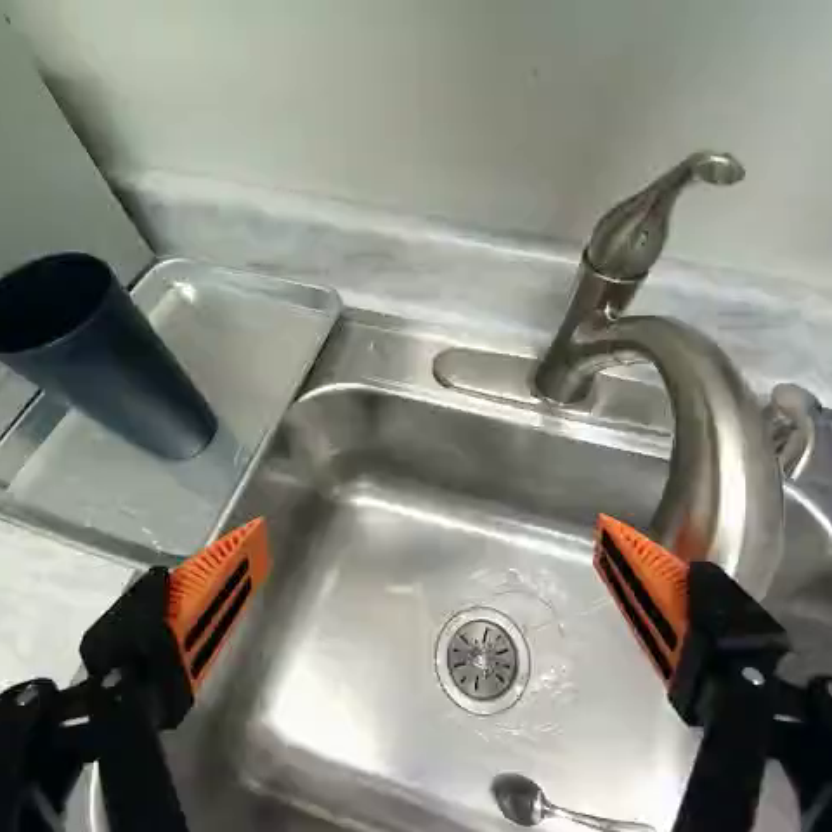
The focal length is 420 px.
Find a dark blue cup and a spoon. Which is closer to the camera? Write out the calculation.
Dark blue cup: at (103, 361), depth ≈ 26.5 cm
Spoon: at (526, 801), depth ≈ 42.7 cm
Compare the depths: 26.5 < 42.7
Closer: dark blue cup
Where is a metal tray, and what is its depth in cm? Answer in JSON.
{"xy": [253, 330], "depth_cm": 46.3}
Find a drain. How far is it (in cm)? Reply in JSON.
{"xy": [482, 661], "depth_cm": 49.8}
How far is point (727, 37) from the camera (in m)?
0.26
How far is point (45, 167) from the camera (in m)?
0.34
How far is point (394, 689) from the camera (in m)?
0.48
